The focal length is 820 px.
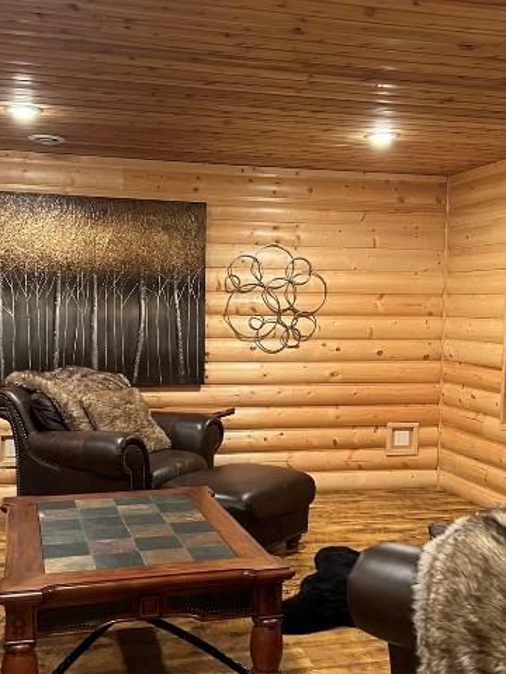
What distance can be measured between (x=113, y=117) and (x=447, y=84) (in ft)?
5.83

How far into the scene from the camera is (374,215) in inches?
238

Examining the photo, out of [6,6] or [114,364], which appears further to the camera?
[114,364]

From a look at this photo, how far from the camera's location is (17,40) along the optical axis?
3181 mm

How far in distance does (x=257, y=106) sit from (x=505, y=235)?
208cm

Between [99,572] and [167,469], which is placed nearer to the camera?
[99,572]

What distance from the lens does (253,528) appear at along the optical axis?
392 centimetres

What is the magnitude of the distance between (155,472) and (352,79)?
213cm

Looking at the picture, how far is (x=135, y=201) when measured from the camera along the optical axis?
5.59m

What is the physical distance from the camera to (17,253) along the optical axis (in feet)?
17.7

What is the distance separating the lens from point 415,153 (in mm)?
5332

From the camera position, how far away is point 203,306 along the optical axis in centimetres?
572

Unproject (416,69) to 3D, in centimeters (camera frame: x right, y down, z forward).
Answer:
(68, -111, 349)

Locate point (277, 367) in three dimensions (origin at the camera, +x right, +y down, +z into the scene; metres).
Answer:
(0.18, 0.22, 5.93)

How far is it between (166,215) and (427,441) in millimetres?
2576

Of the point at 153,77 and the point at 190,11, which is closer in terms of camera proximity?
the point at 190,11

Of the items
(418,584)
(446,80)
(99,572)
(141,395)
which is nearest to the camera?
(418,584)

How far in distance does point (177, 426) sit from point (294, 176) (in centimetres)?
209

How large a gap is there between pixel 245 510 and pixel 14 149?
2.95 m

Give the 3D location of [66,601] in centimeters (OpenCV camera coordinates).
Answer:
(-54, 77, 236)

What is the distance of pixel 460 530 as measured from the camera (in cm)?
152

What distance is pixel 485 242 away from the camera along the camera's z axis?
5.64 metres

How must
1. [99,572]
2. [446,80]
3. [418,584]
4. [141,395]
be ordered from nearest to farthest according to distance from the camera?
1. [418,584]
2. [99,572]
3. [446,80]
4. [141,395]
